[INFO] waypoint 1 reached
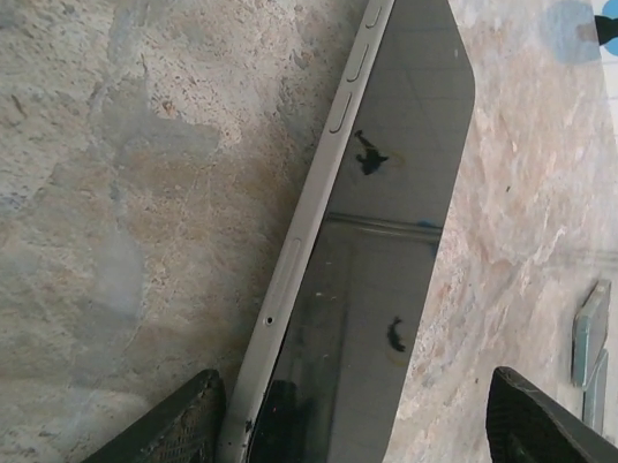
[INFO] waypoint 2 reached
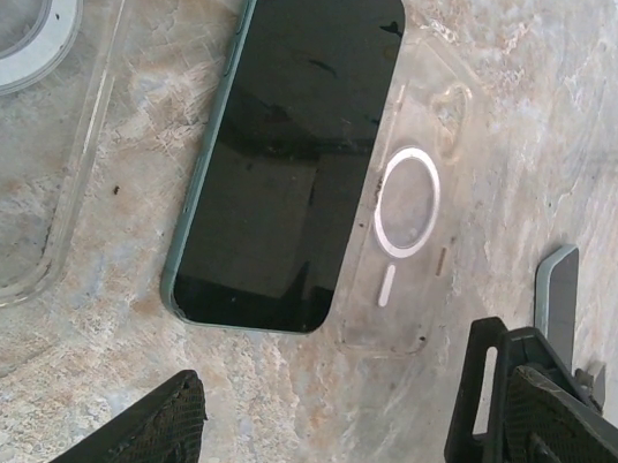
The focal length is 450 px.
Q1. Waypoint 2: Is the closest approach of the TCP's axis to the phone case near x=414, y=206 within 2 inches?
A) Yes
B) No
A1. A) Yes

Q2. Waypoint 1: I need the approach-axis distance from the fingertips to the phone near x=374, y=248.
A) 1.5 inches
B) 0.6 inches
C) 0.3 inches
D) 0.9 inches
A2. A) 1.5 inches

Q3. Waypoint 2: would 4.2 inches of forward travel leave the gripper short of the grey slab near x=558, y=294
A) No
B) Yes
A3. B) Yes

